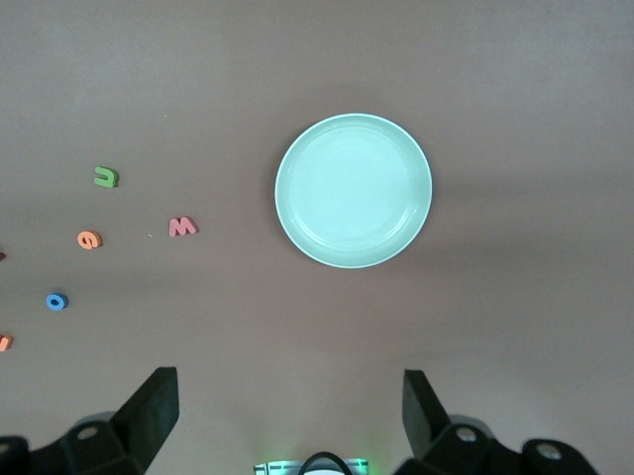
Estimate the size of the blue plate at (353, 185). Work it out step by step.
Real size: about 19.6 cm
Opposite edges: (275, 190), (431, 190)
Size in pixels = 431 - 275 = 156 px
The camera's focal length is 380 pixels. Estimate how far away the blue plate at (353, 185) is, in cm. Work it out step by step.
Depth = focal length * real size / size in pixels = 380 * 19.6 / 156 = 47.7 cm
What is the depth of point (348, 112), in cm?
47.6
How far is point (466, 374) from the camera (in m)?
0.605
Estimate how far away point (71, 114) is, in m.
0.468
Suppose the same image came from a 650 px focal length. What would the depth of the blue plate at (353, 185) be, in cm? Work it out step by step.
Depth = focal length * real size / size in pixels = 650 * 19.6 / 156 = 81.7 cm
